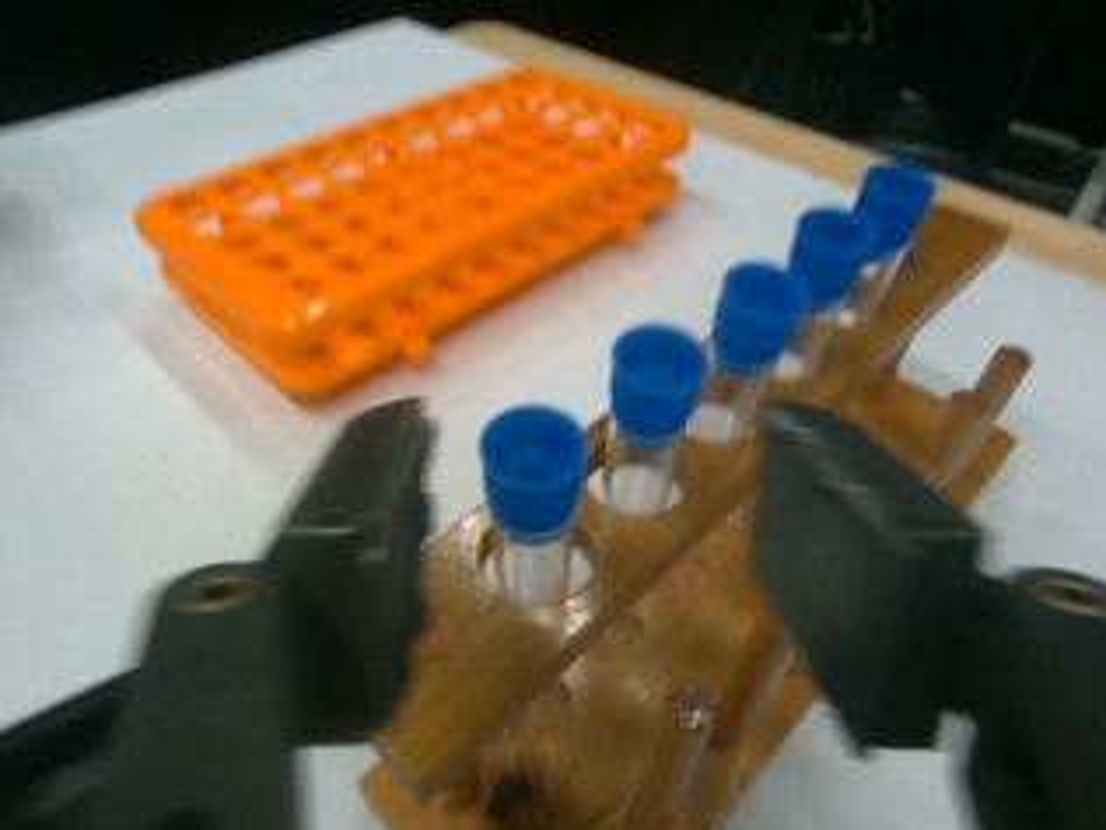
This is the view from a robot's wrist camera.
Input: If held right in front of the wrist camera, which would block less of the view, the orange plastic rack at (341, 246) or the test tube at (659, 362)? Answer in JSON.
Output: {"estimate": "the test tube"}
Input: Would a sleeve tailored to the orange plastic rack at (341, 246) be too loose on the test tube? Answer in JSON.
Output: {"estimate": "yes"}
